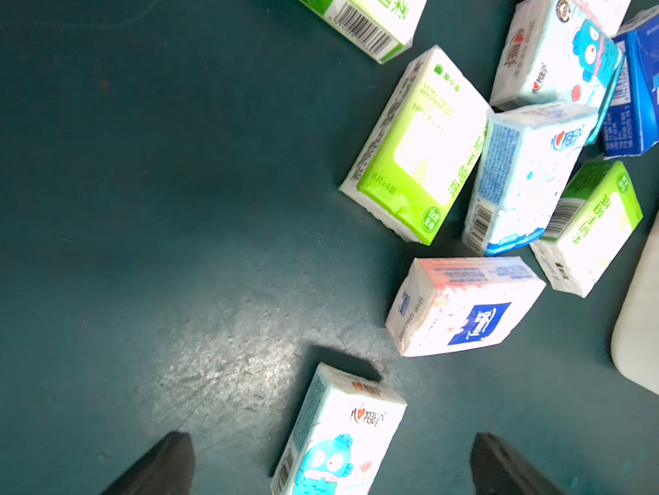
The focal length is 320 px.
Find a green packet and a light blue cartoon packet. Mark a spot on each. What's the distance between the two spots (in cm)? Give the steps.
Green packet: at (422, 149), depth ≈ 15.1 cm
Light blue cartoon packet: at (349, 419), depth ≈ 16.8 cm
Offset across the image ≈ 13.0 cm
Depth offset = 16.8 − 15.1 = 1.7 cm
Total distance = √(offset across the image² + depth offset²) = √(13.0² + 1.7²) = 13.1 cm
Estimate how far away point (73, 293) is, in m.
0.136
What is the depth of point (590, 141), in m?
0.194
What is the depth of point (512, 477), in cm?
7.7
